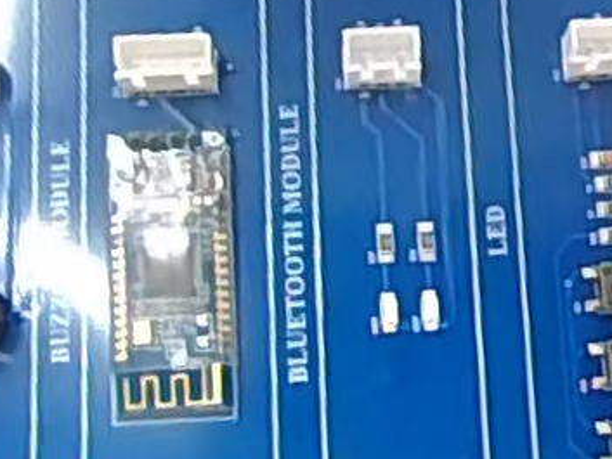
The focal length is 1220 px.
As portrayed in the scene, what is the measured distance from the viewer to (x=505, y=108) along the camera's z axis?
16.9 cm

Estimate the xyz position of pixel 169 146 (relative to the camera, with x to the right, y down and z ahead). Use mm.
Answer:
(-18, -11, 165)

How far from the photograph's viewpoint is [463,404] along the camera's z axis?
6.32 inches

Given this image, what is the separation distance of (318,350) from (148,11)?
53 millimetres

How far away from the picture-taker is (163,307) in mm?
160

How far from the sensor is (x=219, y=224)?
6.44 inches

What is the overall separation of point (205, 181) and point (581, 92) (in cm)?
5.3

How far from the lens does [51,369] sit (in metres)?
0.16

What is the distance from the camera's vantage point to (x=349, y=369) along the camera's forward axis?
162mm

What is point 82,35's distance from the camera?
0.17 meters

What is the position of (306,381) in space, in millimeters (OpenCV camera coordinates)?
(0, 20, 162)

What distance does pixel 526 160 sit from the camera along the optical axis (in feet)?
0.55

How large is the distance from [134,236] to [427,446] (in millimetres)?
47

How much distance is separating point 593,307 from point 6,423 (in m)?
0.08

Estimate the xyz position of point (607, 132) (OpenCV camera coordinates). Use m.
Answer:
(0.042, -0.013, 0.167)

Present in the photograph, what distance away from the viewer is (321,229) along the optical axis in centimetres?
16.6
